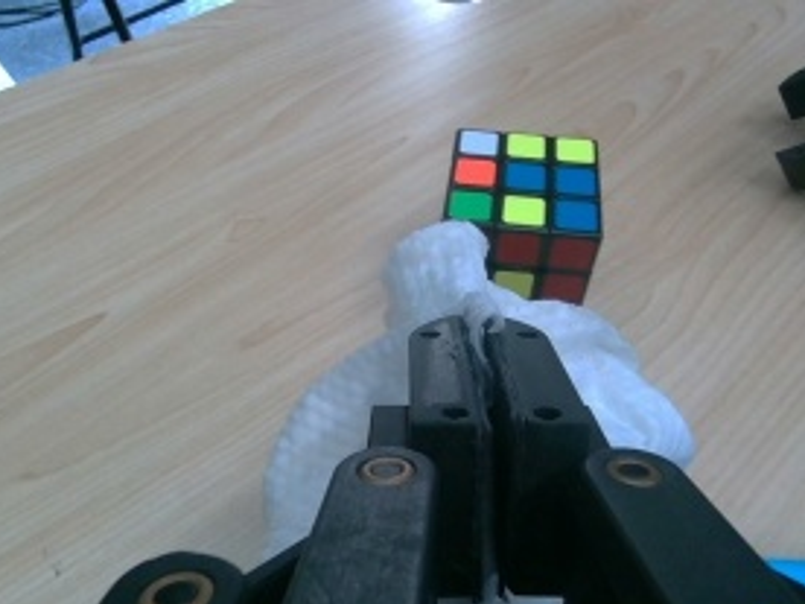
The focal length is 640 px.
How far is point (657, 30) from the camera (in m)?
0.40
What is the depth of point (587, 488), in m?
0.07
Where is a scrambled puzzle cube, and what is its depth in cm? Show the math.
Position in the image: (523, 182)
Edge pixels: (447, 209), (599, 222)
Size in the image = sqrt((599 - 447)**2 + (222 - 209)**2) = 153 px
Real size ~ 5.3 cm
Depth = focal length * real size / size in the image = 640 * 5.3 / 153 = 22.2 cm
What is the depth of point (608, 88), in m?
0.37
